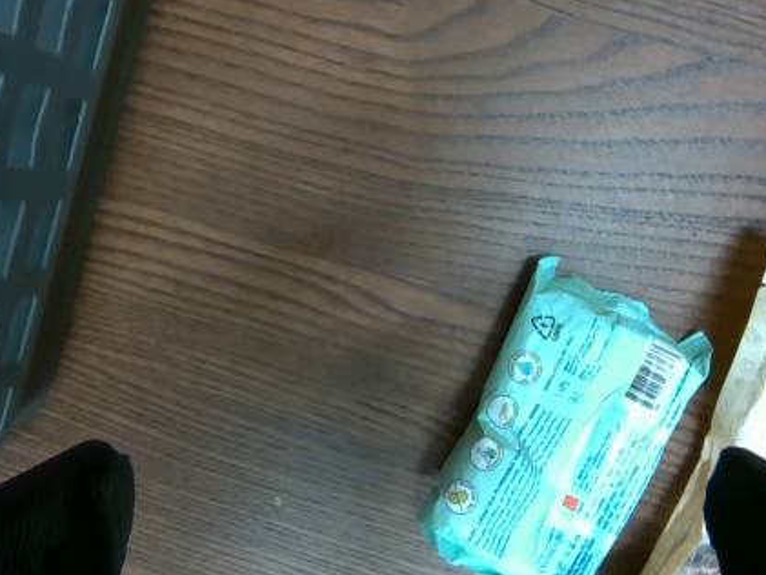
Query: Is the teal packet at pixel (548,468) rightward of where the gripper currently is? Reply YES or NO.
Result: YES.
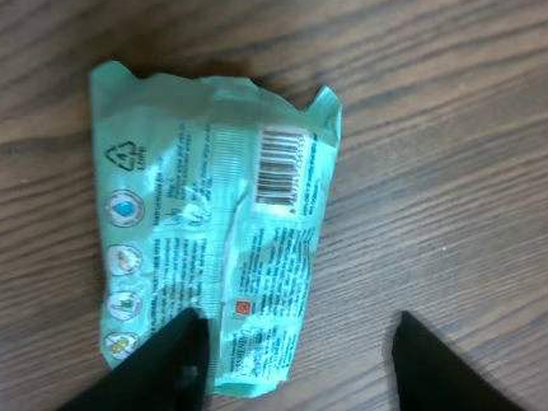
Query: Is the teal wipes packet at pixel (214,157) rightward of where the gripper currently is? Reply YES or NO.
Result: NO.
